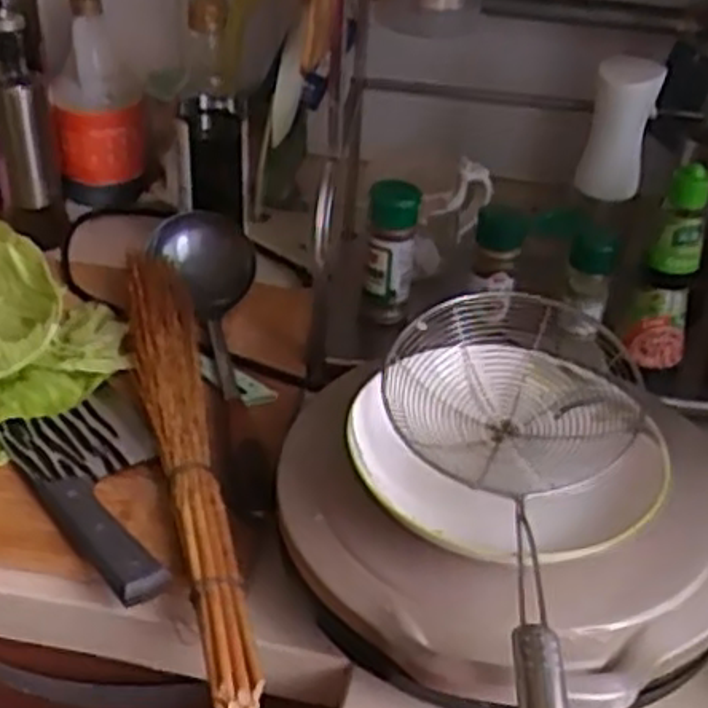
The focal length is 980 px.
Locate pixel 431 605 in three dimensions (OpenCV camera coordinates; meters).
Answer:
(0.040, 0.129, 0.499)

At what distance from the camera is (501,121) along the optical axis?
886mm

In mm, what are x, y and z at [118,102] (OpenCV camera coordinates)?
(-235, -250, 987)

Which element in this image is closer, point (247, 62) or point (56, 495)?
point (56, 495)

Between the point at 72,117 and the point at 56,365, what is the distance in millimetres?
358

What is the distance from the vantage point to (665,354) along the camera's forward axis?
76.2 centimetres

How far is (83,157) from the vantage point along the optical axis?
3.327ft

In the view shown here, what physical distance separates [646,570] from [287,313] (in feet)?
1.341

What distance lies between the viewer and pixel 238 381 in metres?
0.753

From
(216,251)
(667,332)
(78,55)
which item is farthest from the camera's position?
(78,55)

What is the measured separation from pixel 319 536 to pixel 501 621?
11.5 centimetres

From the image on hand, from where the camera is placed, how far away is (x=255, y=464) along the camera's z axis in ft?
2.146

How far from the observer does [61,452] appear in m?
0.682

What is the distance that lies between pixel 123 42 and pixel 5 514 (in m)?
0.584

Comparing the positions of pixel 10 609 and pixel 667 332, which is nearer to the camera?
pixel 10 609

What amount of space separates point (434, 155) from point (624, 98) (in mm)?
251

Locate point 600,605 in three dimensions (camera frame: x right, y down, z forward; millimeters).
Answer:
(131, 134, 517)

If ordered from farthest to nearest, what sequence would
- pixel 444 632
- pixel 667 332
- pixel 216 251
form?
pixel 216 251 → pixel 667 332 → pixel 444 632

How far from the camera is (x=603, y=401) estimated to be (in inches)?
23.31

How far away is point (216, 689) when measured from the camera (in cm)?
50.7

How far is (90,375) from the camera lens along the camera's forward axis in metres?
0.733

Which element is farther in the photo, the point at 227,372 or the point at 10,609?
the point at 227,372

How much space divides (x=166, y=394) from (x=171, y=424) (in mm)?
33
